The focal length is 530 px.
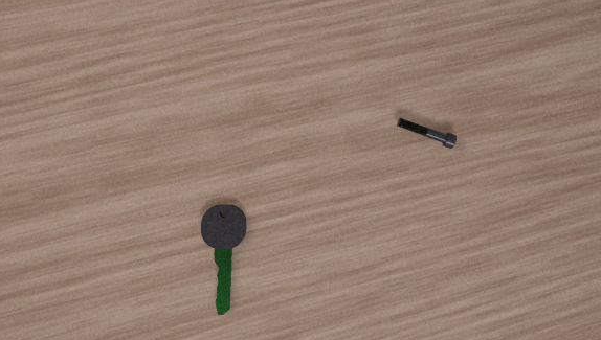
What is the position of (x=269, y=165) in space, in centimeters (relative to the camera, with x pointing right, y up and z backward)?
(-1.5, 0.2, -27.8)

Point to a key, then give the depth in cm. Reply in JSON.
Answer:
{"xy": [223, 245], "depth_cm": 27.5}

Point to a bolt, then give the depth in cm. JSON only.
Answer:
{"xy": [428, 133], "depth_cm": 27.3}

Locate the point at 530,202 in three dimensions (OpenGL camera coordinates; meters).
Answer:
(0.125, -0.018, -0.281)

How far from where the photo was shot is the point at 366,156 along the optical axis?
27.9 cm

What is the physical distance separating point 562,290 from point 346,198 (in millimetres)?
130

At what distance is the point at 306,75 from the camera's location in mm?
277

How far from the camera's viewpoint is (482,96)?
10.99 inches

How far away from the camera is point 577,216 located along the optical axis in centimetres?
28.2

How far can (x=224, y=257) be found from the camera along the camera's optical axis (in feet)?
0.904

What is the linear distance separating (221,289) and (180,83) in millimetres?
105

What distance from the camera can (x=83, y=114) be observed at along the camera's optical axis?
0.275 m

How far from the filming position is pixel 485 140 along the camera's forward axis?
0.918 feet

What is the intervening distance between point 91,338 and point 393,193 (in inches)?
6.50

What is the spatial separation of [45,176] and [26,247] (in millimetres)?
35

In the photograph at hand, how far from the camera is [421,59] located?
278mm
